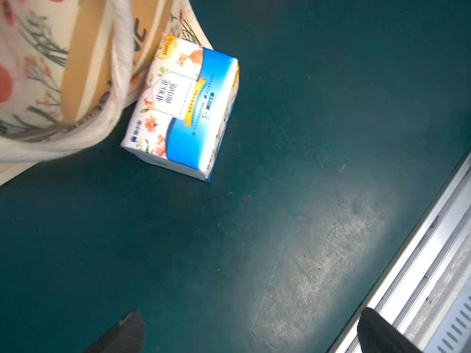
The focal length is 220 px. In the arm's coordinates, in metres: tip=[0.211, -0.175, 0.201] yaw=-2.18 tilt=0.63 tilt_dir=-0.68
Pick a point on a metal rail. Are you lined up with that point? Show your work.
Metal rail: at (446, 248)
Spot straight below the gripper: (242, 250)
Offset right in the image ≈ 0.282 m
Offset up in the image ≈ 0.001 m
Image right, in the arm's axes = (cos(yaw), sin(yaw)) = (cos(-2.18), sin(-2.18)) = (-0.572, -0.820)
Image up, in the arm's axes = (-sin(yaw), cos(yaw)) = (0.820, -0.572)
Move = offset right * image right + offset up * image up = 0.282 * (-0.572, -0.820) + 0.001 * (0.820, -0.572) = (-0.160, -0.232) m
Goal = tip + move = (0.211, -0.175) + (-0.160, -0.232) = (0.051, -0.407) m
Length of the move = sqrt((-0.160)^2 + (-0.232)^2) = 0.282 m
Lined up (within 0.02 m)? 0.282 >= 0.02, so no
